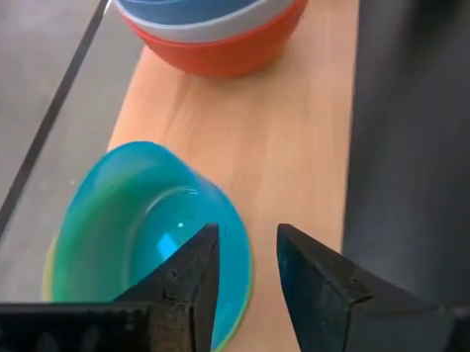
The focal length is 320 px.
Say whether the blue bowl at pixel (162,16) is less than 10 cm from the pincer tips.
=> no
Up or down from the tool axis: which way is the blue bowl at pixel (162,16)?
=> up
